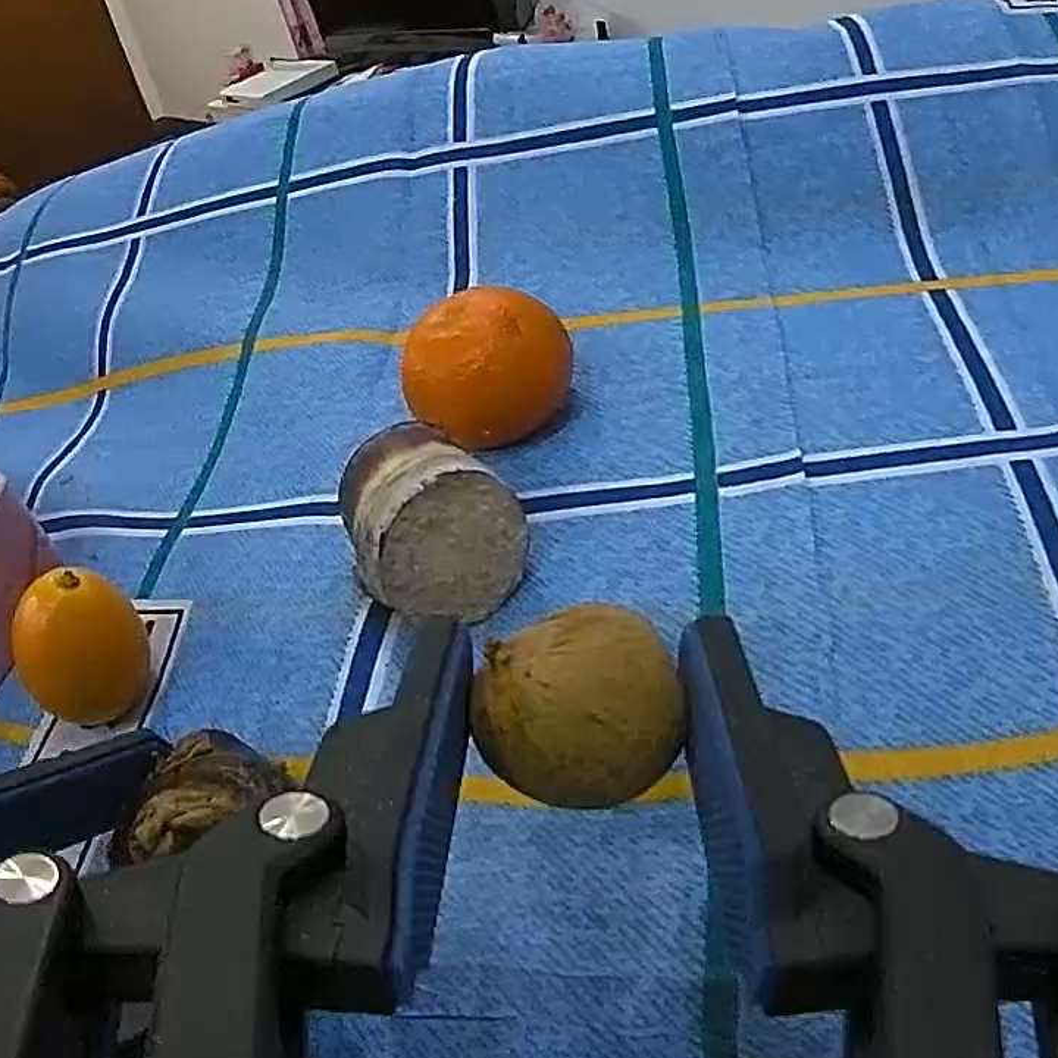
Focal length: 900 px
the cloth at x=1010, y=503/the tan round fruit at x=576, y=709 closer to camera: the tan round fruit
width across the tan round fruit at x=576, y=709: 0.027 metres
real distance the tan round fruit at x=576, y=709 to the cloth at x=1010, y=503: 0.124 metres
